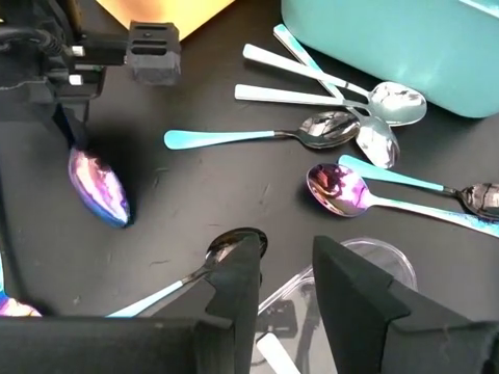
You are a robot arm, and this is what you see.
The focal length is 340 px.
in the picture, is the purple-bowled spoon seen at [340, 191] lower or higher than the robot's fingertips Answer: higher
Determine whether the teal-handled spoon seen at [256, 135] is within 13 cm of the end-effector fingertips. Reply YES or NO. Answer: NO
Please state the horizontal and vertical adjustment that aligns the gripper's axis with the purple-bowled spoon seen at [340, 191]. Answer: right 5.8 cm; down 3.7 cm
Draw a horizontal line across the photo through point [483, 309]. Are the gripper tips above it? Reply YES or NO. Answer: YES
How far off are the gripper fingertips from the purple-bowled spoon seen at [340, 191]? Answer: roughly 16.9 cm
